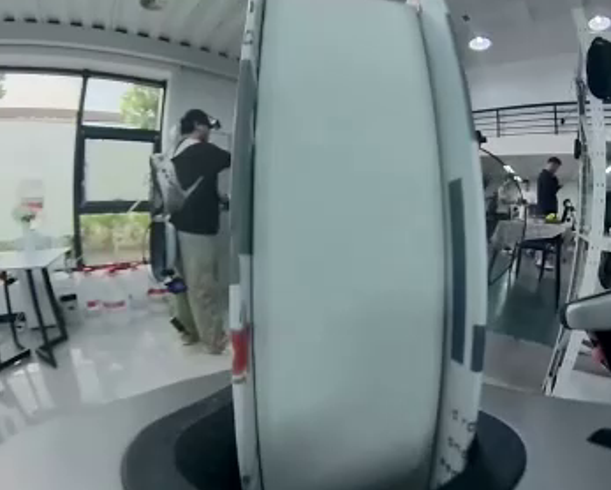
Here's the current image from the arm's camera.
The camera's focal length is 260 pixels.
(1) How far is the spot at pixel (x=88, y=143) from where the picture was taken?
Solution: 2.48 metres.
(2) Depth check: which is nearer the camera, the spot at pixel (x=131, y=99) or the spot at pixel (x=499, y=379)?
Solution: The spot at pixel (x=499, y=379).
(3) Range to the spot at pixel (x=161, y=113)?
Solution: 2.92 metres.
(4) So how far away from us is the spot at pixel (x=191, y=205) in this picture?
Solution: 1.72 metres.
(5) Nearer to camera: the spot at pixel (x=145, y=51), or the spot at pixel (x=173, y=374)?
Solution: The spot at pixel (x=173, y=374).
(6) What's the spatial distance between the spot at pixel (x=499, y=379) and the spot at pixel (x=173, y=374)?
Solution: 2.27 metres.
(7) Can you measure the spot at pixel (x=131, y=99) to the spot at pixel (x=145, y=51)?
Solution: 0.62 metres.
